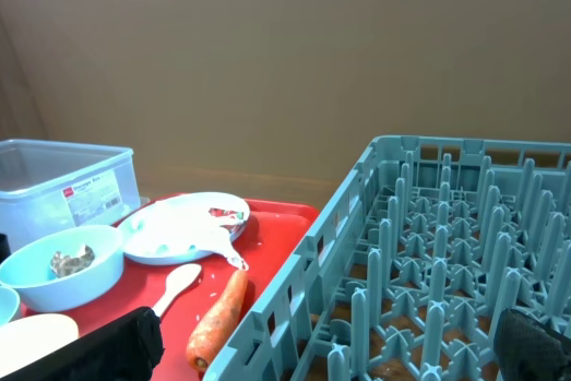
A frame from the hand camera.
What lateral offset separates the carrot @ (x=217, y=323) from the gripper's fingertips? 96 millimetres to the left to line up with the carrot @ (x=217, y=323).
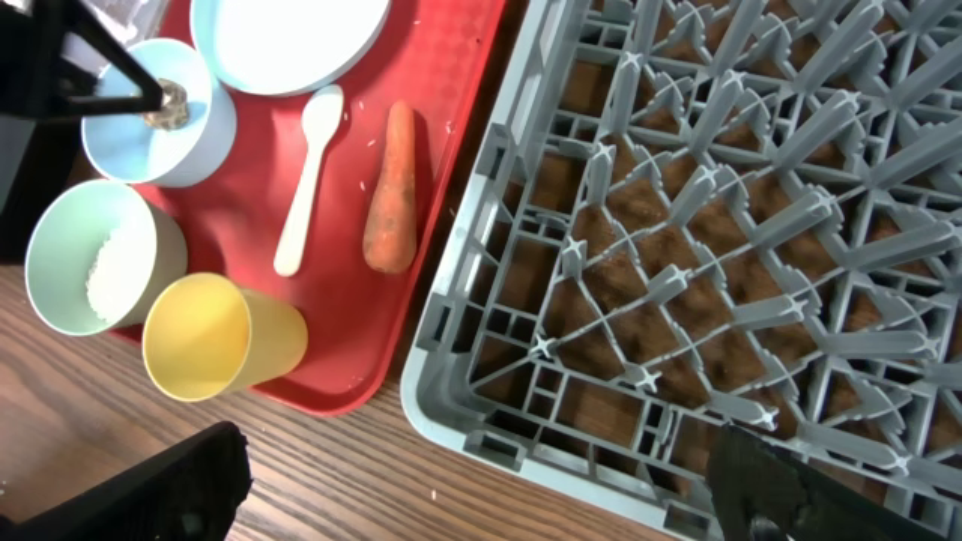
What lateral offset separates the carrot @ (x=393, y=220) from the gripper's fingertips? 58 millimetres to the left to line up with the carrot @ (x=393, y=220).
